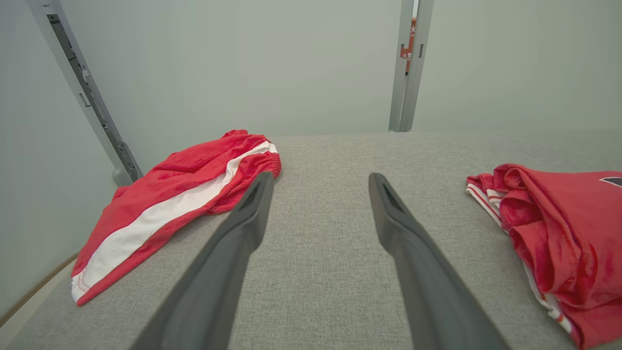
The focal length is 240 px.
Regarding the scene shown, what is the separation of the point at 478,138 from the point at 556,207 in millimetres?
257

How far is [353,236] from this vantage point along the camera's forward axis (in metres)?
0.26

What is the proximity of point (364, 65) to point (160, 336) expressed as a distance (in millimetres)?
742

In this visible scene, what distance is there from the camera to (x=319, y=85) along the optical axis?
2.364ft

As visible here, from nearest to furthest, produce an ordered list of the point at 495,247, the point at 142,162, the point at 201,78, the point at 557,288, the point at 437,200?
the point at 557,288, the point at 495,247, the point at 437,200, the point at 201,78, the point at 142,162

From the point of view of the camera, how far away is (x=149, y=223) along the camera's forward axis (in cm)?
26.4

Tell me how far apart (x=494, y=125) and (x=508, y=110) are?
58mm

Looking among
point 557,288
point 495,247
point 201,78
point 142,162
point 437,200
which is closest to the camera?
point 557,288

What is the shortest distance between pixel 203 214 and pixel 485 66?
81.7cm

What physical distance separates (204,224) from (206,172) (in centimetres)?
7.8

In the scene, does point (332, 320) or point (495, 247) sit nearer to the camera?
point (332, 320)

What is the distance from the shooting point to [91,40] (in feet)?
2.23

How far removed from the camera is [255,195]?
0.09 metres

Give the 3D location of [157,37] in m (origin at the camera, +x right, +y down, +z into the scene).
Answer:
(-0.448, -0.379, 0.669)

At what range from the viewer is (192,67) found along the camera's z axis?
28.03 inches

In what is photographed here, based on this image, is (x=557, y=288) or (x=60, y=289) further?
(x=60, y=289)

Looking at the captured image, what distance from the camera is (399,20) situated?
61.8 cm

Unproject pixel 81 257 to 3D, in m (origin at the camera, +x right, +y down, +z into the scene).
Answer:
(-0.263, 0.104, 0.258)

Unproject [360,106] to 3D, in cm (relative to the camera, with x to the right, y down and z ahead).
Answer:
(15.9, -19.4, 75.1)

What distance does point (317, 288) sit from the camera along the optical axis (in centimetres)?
21.6

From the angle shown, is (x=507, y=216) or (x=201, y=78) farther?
(x=201, y=78)

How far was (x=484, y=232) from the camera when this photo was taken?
247mm

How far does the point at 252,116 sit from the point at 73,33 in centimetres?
58.9
